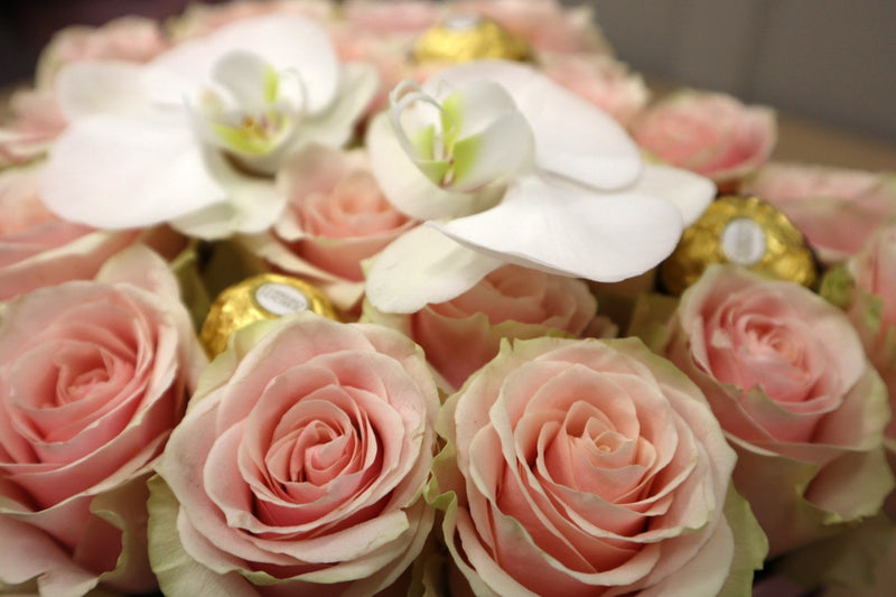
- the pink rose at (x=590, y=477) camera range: 190 millimeters
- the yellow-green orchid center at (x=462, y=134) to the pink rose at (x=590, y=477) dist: 76 millimeters
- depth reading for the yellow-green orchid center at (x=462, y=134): 227 millimeters
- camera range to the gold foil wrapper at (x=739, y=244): 238 millimeters
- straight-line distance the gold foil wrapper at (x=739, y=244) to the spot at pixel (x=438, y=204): 64 millimeters
